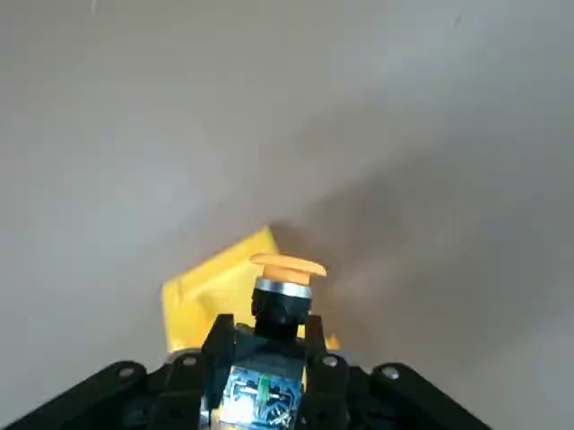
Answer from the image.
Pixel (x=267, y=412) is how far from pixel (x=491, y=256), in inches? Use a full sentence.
The straight-line distance between pixel (x=491, y=256) and pixel (x=267, y=412) is 12.1 inches.
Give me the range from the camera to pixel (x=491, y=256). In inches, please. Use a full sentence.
Looking through the camera, pixel (x=491, y=256) is about 14.0 inches away.
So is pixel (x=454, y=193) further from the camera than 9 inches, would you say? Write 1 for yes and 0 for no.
1
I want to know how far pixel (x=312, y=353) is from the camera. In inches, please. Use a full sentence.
The estimated depth of pixel (x=312, y=353) from the camera is 4.5 inches.
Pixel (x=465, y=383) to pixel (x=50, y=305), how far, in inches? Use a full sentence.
Measured point to point, pixel (x=465, y=383) and pixel (x=50, y=305) are 17.6 inches apart.
